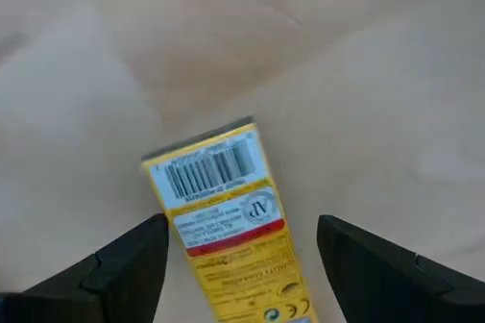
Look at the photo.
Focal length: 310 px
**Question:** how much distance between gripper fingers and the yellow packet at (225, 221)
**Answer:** 15 millimetres

